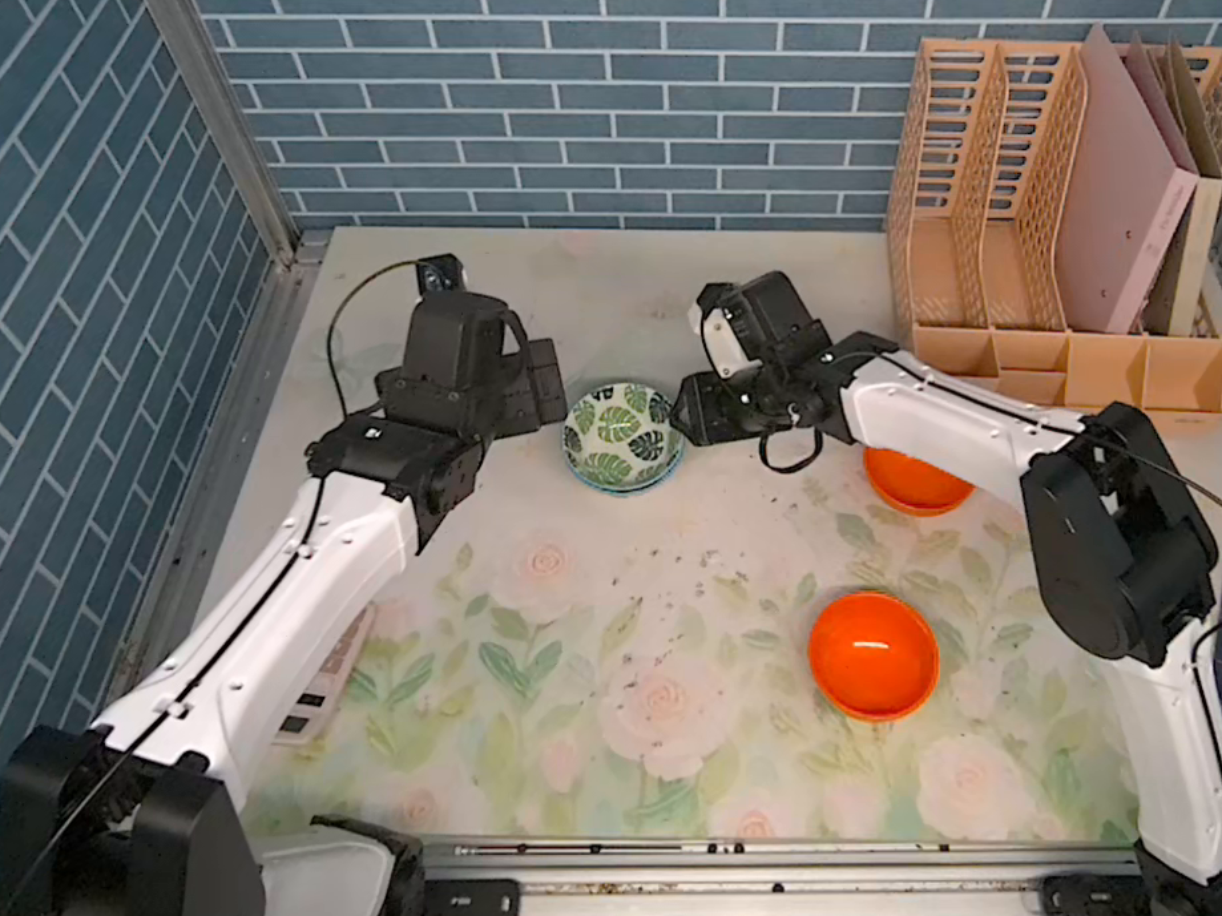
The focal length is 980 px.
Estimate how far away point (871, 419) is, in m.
0.707
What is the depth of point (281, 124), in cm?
113.8
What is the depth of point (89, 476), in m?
0.882
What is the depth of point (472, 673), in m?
0.887
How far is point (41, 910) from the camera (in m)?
0.409
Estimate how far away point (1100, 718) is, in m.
0.863
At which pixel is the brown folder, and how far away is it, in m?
(1177, 306), 0.991 m
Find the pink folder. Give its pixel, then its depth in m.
(1132, 194), 0.909 m
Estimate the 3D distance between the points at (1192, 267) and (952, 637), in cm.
42.5
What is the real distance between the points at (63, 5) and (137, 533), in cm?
49.7
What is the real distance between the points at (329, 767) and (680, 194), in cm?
72.4
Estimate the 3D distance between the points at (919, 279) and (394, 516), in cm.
78.0
